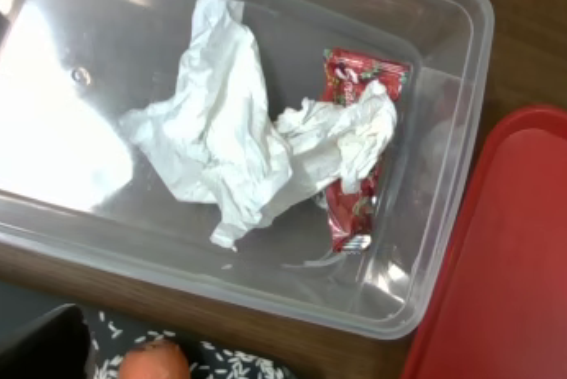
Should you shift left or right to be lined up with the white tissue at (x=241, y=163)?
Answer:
left
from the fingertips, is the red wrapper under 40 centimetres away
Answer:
yes
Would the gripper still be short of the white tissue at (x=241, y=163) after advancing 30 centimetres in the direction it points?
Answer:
no
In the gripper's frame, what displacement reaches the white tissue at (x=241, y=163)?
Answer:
left 6.3 centimetres, down 7.0 centimetres, forward 19.8 centimetres
